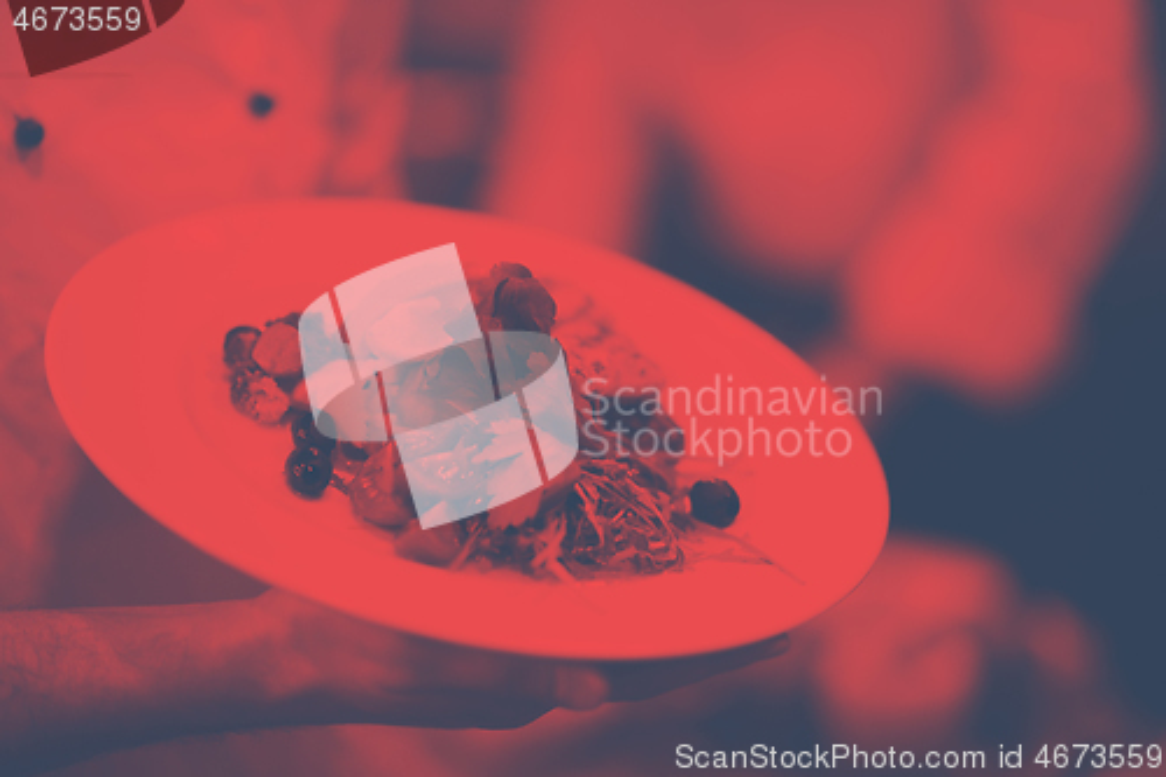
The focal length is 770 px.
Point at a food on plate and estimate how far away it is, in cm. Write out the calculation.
Location: (542, 521)
Edge pixels: (229, 372), (770, 563)
Apparent size = sqrt((770 - 229)**2 + (563 - 372)**2) = 574 px
Real size ~ 19.6 cm
Depth = focal length * real size / apparent size = 770 * 19.6 / 574 = 26.3 cm
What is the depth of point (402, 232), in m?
0.351
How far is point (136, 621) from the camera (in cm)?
32.4
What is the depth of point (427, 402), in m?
0.252
